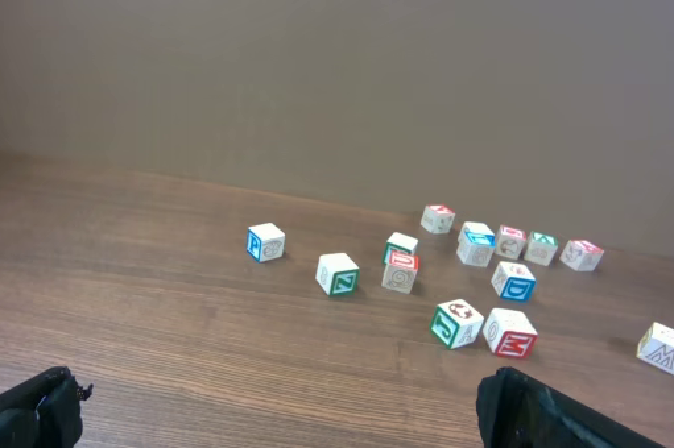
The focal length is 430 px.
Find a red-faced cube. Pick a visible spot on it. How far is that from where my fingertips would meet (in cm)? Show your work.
Where the fingertips would meet: at (283, 389), depth: about 9.5 cm
Red-faced cube: at (511, 334), depth: about 37.2 cm
Ahead = object depth - fingertip depth = 37.2 - 9.5 = 27.7 cm
Right of the fingertips: about 19.6 cm
Down from the fingertips: about 5.0 cm
Total distance = sqrt(ahead^2 + right^2 + down^2) = sqrt(27.7^2 + 19.6^2 + 5.0^2) = 34.3 cm
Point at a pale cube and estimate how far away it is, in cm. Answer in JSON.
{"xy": [665, 347], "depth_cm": 38.5}
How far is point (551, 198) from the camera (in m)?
0.587
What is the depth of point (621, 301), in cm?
49.1
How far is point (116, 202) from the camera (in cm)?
53.4
